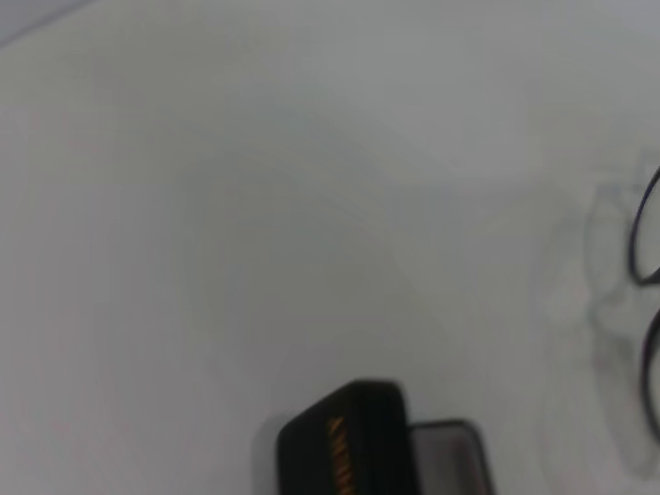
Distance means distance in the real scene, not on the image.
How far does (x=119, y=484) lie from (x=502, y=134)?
26.0 cm

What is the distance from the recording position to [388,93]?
1.384 feet

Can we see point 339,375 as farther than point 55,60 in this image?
No

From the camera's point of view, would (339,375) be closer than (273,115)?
Yes

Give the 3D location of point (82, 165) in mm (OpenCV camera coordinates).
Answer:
(-131, -44, 395)

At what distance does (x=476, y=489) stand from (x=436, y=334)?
7.1cm

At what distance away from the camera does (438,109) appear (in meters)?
0.417

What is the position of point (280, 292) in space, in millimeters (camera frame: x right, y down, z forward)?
(-24, 22, 364)

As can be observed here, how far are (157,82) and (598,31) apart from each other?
25.1 centimetres

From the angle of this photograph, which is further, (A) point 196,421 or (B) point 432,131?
(B) point 432,131

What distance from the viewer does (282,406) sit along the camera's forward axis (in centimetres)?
33.8

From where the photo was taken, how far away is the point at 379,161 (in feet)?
1.316

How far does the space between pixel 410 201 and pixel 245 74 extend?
121 millimetres

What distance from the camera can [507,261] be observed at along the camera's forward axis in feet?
1.233

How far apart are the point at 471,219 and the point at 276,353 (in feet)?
0.397

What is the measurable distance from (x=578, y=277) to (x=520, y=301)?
32 mm

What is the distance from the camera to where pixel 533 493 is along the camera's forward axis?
0.326 meters

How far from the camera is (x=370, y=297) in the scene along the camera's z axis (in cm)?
36.4

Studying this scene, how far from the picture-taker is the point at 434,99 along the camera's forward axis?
1.378 ft

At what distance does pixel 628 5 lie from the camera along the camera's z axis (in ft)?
1.471

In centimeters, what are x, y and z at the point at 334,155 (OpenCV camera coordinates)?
(0.3, -4.9, 40.2)
